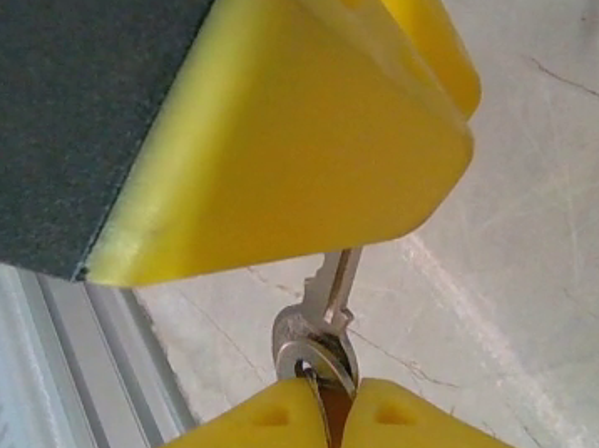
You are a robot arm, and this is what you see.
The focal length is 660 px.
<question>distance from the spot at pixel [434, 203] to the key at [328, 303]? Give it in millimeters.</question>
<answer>28mm</answer>
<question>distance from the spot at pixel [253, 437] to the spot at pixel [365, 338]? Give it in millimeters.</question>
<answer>106mm</answer>
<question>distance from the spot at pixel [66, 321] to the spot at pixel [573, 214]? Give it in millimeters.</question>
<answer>225mm</answer>
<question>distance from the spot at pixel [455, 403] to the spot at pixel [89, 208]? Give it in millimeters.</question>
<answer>126mm</answer>
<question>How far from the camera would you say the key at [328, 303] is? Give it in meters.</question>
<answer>The depth is 0.097m.</answer>
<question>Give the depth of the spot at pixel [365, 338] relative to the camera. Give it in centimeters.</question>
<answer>18.1cm or so.</answer>
